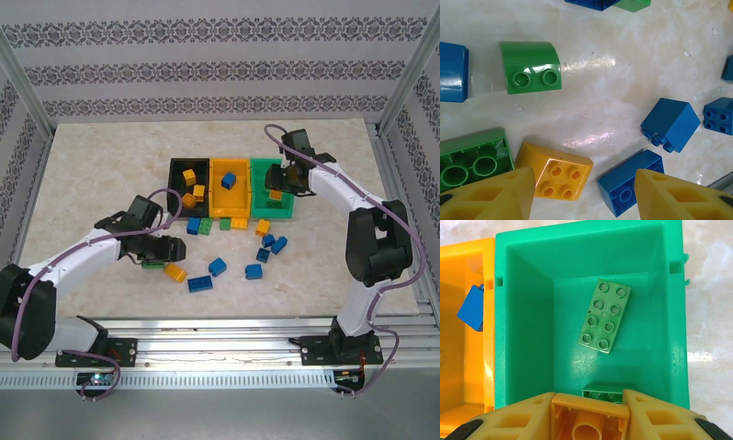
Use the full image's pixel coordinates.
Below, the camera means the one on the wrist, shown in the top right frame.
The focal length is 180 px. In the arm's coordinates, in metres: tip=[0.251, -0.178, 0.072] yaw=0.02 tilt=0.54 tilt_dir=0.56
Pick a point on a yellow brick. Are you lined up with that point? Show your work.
Yellow brick: at (555, 176)
Where the gripper would land: (551, 141)
Offset right in the picture ≈ -0.004 m
Offset up in the picture ≈ -0.018 m
Picture right, in the arm's axes = (cos(yaw), sin(yaw)) = (cos(0.02), sin(0.02)) = (1.000, 0.020)
Picture up, in the arm's axes = (-sin(yaw), cos(yaw)) = (-0.020, 1.000)
Move = offset right × picture right + offset up × picture up = -0.004 × (1.000, 0.020) + (-0.018) × (-0.020, 1.000) = (-0.004, -0.018) m
Target = tip + move = (0.251, -0.178) + (-0.004, -0.018) = (0.247, -0.196) m
Distance to move = √((-0.004)² + (-0.018)²) = 0.018 m
Lined up (within 0.02 m)? 0.018 < 0.02, so yes
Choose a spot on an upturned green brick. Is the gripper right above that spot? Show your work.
Upturned green brick: at (472, 158)
Where the gripper would land: (551, 141)
Offset right in the picture ≈ -0.055 m
Offset up in the picture ≈ 0.000 m
Picture right, in the arm's axes = (cos(yaw), sin(yaw)) = (cos(0.02), sin(0.02)) = (1.000, 0.020)
Picture up, in the arm's axes = (-sin(yaw), cos(yaw)) = (-0.020, 1.000)
Move = offset right × picture right + offset up × picture up = -0.055 × (1.000, 0.020) + 0.000 × (-0.020, 1.000) = (-0.055, -0.001) m
Target = tip + move = (0.251, -0.178) + (-0.055, -0.001) = (0.196, -0.179) m
Distance to move = √((-0.055)² + (-0.001)²) = 0.055 m
Lined up (within 0.02 m)? 0.055 ≥ 0.02, so no
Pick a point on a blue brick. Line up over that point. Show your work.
Blue brick: at (630, 185)
Where the gripper would land: (551, 141)
Offset right in the picture ≈ 0.067 m
Offset up in the picture ≈ -0.046 m
Picture right, in the arm's axes = (cos(yaw), sin(yaw)) = (cos(0.02), sin(0.02)) = (1.000, 0.020)
Picture up, in the arm's axes = (-sin(yaw), cos(yaw)) = (-0.020, 1.000)
Move = offset right × picture right + offset up × picture up = 0.067 × (1.000, 0.020) + (-0.046) × (-0.020, 1.000) = (0.068, -0.045) m
Target = tip + move = (0.251, -0.178) + (0.068, -0.045) = (0.319, -0.223) m
Distance to move = √(0.068² + (-0.045)²) = 0.082 m
Lined up before the move (within 0.02 m)? 0.082 ≥ 0.02, so no
